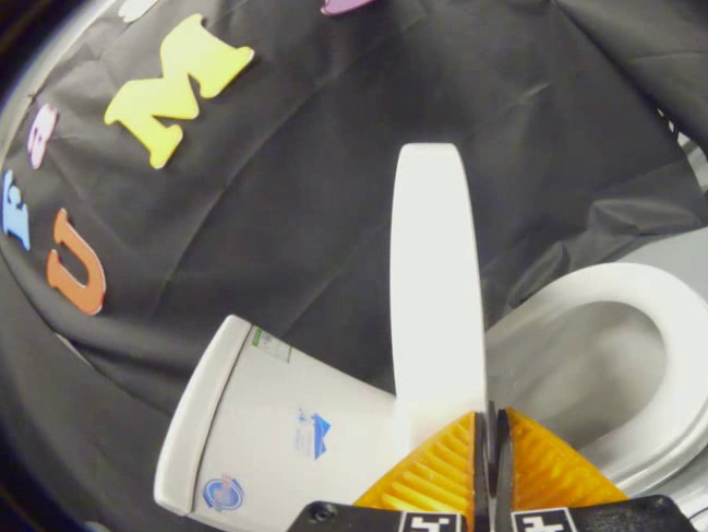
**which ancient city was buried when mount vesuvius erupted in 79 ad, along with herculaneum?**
pompeii

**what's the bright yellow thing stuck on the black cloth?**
a letter m

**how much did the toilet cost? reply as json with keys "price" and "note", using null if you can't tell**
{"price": null, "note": "can't tell the price from a photo"}

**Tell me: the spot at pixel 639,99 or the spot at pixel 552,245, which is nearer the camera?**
the spot at pixel 639,99

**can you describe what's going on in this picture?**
a gripper with orange ribbed fingers is pointing at a white toilet with its lid up and a few stickers on its tank. behind it hangs a wrinkled black cloth with colourful letters on it, including a yellow m, an orange u and a blue f.

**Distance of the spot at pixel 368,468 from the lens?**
~395 millimeters

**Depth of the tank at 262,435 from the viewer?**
~357 millimeters

